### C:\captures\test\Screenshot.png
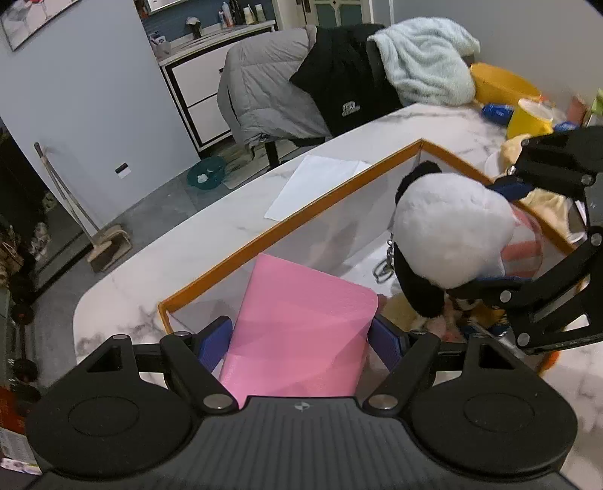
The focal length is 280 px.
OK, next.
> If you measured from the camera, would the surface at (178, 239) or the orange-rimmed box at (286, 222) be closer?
The orange-rimmed box at (286, 222) is closer.
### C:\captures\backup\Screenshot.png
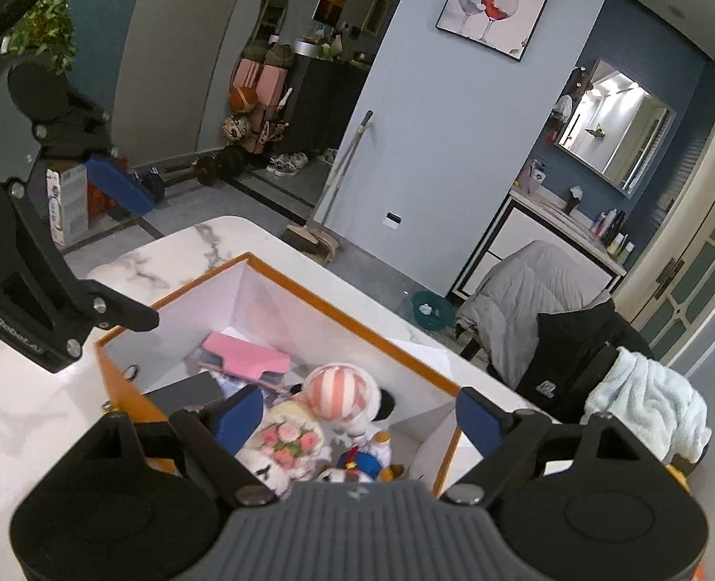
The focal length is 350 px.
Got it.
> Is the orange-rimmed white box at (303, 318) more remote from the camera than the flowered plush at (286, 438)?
Yes.
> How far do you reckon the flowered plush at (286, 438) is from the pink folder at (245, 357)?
I'd say 12.5 centimetres.
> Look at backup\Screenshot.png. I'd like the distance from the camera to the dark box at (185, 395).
Depth: 27.5 centimetres.
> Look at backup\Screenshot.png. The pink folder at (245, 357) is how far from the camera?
That's 37.9 centimetres.
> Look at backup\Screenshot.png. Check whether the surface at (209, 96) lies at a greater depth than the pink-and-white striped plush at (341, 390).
Yes.
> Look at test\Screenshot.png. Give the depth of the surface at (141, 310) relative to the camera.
Somewhere near 32.6 centimetres.
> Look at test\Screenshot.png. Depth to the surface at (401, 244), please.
I'd estimate 16.9 centimetres.
